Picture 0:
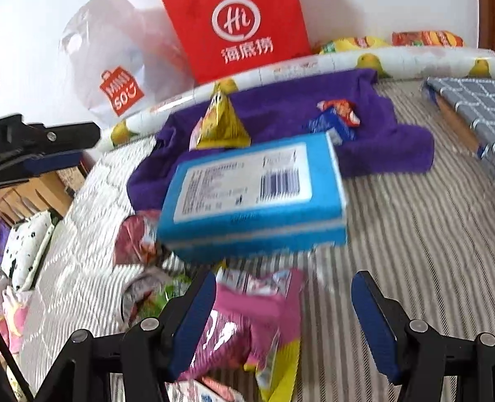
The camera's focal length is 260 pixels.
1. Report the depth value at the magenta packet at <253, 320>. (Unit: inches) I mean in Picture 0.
5.3 in.
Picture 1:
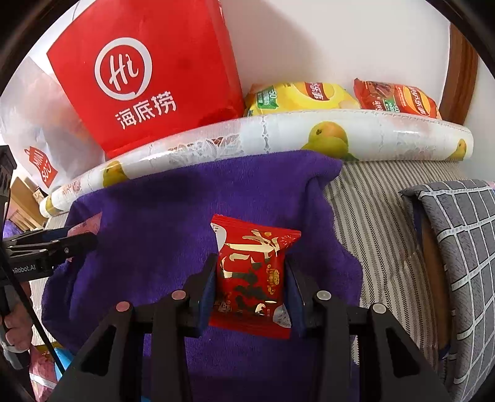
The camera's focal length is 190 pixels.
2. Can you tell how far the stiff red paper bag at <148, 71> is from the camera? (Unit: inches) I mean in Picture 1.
5.6 in.
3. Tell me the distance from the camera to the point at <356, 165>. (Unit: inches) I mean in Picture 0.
9.4 in.
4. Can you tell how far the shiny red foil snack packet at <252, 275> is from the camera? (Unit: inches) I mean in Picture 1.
3.8 in.
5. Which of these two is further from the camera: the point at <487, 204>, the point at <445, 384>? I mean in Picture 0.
The point at <487, 204>.
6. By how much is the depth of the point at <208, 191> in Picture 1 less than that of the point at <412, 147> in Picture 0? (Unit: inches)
1.1 in.
